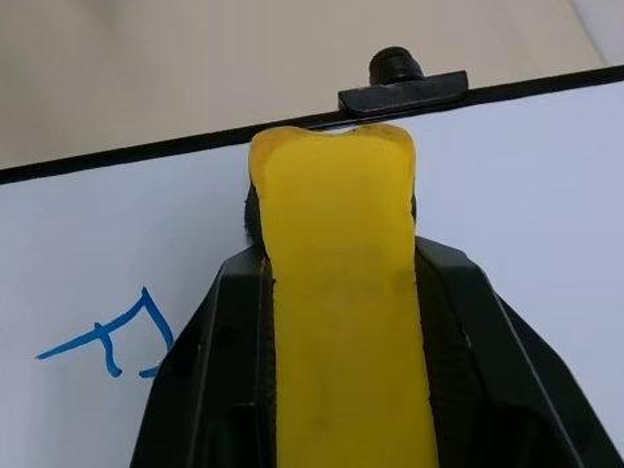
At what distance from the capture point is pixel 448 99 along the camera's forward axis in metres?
0.119

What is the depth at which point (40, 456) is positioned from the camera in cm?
10.1

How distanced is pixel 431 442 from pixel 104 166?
9.6cm

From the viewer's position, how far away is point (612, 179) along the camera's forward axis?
4.62 inches

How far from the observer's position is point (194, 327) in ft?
0.244

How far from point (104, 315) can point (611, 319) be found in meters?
0.103

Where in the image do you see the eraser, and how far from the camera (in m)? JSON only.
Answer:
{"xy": [342, 334], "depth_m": 0.086}

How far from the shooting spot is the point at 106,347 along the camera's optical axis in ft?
0.363

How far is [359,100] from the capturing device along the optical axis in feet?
0.414

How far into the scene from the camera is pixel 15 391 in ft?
0.350

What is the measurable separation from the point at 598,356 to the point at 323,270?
55 mm

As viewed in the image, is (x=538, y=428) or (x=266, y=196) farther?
(x=266, y=196)

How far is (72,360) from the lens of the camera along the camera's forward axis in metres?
0.110

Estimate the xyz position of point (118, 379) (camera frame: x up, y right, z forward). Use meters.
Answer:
(-0.030, -0.040, 0.108)

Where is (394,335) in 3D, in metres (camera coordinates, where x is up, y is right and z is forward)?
(-0.016, 0.013, 0.085)

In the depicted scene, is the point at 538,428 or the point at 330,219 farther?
the point at 330,219

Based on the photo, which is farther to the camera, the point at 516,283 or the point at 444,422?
the point at 516,283

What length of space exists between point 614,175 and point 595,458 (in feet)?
0.254
